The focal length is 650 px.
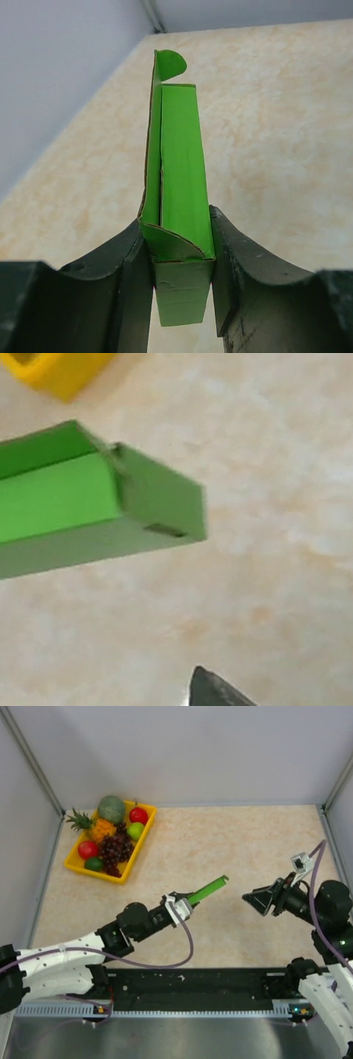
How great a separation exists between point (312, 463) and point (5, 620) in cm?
27.2

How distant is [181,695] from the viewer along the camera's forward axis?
42.6cm

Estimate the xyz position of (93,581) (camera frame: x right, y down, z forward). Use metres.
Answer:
(-0.066, 0.041, 0.507)

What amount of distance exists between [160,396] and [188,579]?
0.18 metres

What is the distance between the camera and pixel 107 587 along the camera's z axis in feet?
1.63

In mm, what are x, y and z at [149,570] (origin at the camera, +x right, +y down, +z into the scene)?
(-21, 31, 486)

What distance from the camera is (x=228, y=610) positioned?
0.44 metres

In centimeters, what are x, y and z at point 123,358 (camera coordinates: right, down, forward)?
(-5.1, -15.6, 61.6)

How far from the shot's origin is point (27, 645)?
50.8 centimetres

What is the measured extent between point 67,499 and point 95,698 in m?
0.27

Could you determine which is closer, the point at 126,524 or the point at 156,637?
the point at 126,524

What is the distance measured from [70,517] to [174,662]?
0.803 ft

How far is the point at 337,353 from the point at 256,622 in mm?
209

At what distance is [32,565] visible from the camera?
10.51 inches

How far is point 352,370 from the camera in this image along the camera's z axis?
0.49 metres

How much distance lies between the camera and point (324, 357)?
50.5 cm

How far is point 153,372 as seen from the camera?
0.59m

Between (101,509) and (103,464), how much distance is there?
0.047 ft

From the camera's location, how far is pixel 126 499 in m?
0.22
